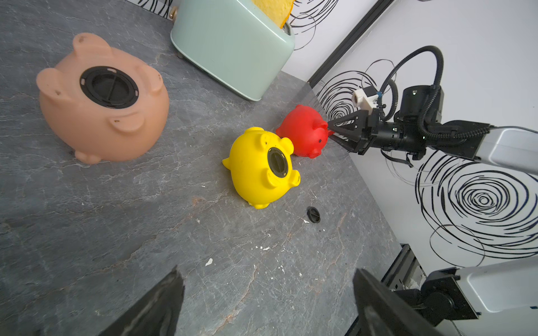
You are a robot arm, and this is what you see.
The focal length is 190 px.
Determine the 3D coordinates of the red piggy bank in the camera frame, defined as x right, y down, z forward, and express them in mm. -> (81, -87, 419)
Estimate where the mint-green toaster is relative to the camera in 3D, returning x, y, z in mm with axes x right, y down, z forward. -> (-81, -240, 360)
